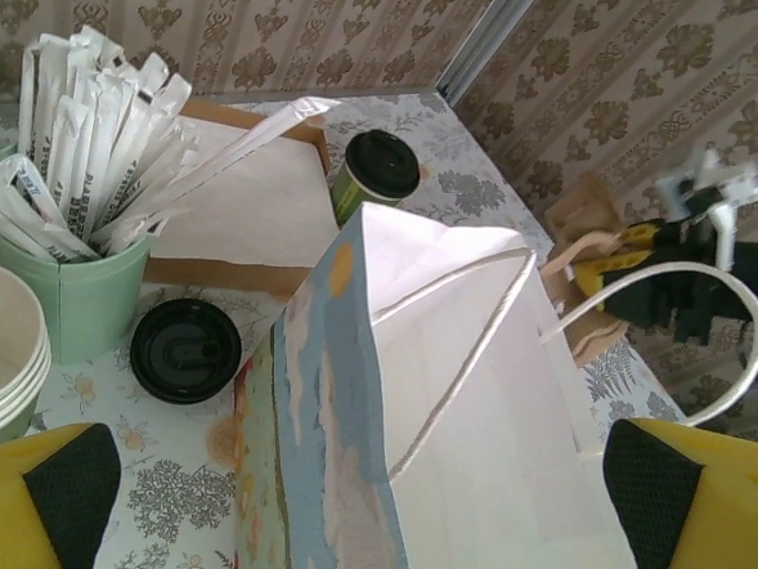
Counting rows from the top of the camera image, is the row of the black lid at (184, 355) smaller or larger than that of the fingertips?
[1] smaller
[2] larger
[1] smaller
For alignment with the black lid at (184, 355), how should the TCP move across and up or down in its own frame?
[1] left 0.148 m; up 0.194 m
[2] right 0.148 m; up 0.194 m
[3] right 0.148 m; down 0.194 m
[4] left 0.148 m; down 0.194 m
[4] left 0.148 m; down 0.194 m
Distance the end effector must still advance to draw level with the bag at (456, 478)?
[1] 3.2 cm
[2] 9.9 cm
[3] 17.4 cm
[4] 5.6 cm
[3] 17.4 cm
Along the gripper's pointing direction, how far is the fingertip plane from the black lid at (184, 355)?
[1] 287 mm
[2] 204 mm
[1] 287 mm
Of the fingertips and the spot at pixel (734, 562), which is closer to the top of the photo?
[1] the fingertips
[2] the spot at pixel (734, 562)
[1] the fingertips
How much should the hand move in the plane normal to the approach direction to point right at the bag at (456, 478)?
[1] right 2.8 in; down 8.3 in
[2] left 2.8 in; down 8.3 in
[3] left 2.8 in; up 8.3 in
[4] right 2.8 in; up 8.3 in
[1] right 2.8 in; down 8.3 in
